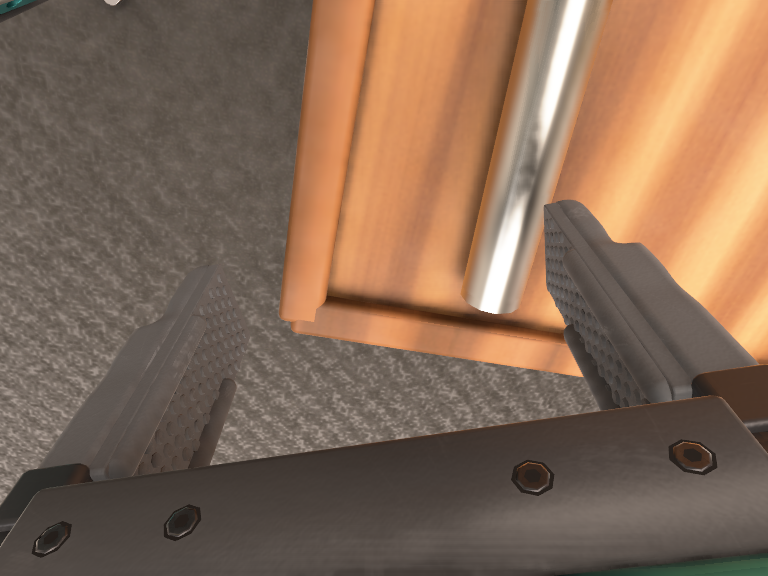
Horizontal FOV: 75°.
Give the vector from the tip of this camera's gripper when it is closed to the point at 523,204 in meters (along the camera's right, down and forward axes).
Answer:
(0.042, -0.021, 0.000)

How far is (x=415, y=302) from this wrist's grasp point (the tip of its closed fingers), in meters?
0.047

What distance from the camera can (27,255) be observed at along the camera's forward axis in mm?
1133

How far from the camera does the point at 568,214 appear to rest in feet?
0.432

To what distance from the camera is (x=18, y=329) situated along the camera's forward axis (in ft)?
4.061

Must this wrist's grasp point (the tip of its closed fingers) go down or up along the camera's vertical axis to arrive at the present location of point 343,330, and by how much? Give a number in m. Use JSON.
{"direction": "down", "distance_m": 0.020}

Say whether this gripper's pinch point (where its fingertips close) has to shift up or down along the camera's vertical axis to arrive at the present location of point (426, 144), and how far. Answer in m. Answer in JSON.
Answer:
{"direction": "up", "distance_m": 0.043}

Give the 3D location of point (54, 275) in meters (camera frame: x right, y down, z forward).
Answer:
(-0.759, -0.029, 1.161)

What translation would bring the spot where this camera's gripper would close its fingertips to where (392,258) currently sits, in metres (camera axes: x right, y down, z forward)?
(0.003, -0.007, 0.034)

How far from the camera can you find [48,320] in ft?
4.018

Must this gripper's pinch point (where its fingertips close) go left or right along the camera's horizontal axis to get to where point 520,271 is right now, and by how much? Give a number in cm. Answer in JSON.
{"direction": "right", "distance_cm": 4.5}

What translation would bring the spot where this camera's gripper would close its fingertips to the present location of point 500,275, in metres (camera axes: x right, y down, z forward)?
(0.038, 0.000, 0.013)

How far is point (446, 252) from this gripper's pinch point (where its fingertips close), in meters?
0.041

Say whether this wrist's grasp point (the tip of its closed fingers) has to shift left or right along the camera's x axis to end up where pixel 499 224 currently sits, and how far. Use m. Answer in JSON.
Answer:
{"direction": "right", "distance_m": 0.036}

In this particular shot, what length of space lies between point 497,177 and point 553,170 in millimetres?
16

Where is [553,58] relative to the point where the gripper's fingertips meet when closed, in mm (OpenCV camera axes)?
(44, -57, -20)

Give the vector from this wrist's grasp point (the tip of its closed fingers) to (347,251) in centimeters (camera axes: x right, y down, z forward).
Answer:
(-1.4, -0.9, 3.2)

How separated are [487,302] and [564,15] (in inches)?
3.43

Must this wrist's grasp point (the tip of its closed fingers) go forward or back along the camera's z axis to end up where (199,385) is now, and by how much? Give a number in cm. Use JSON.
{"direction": "back", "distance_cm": 2.8}

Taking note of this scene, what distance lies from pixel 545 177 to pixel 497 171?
14 mm
